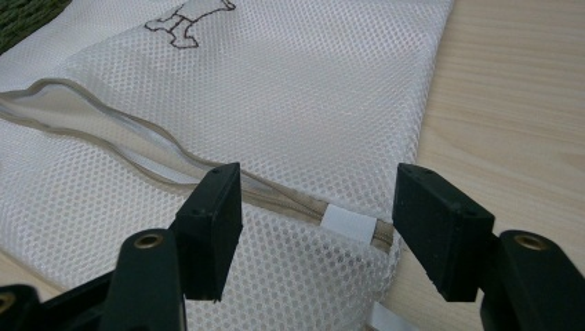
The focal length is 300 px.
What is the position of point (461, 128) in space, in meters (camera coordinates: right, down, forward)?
(0.103, -0.022, 0.181)

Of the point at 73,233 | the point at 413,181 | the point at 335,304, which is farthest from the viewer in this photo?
the point at 73,233

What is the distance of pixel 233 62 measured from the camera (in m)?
0.234

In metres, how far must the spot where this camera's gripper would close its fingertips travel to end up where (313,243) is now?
0.040

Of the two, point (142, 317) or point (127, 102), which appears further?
point (127, 102)

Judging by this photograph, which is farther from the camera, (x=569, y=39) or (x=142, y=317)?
(x=569, y=39)

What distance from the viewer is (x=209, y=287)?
7.2 centimetres

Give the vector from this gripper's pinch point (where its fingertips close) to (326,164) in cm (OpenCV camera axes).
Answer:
(1.0, -0.7, 5.6)

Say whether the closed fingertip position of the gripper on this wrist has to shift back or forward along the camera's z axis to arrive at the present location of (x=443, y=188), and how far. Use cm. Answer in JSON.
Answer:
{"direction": "back", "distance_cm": 3.2}

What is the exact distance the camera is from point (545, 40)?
21.2 centimetres

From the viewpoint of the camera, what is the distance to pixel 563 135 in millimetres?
170

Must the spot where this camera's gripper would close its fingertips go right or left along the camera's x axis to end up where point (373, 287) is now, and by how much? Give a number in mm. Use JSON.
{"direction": "right", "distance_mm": 26}

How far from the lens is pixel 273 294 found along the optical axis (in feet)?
0.431

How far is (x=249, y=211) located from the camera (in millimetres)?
154

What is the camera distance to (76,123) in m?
0.216

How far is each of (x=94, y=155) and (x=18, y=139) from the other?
77 mm

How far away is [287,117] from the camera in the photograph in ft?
0.640

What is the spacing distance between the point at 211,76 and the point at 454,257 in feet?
0.671

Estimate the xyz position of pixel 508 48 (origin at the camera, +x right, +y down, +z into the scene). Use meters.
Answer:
(0.155, -0.083, 0.213)

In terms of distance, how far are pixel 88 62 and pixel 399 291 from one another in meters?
0.234

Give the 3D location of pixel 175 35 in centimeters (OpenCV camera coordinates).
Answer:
(-9.1, -10.1, 23.3)

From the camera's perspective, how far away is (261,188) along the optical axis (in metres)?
0.163

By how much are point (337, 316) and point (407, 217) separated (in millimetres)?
58

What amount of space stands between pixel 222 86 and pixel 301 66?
60 mm

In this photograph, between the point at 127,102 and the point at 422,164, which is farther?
the point at 127,102

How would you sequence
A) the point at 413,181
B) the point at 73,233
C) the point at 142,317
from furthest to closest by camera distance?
the point at 73,233, the point at 413,181, the point at 142,317

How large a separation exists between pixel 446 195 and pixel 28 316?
9.3cm
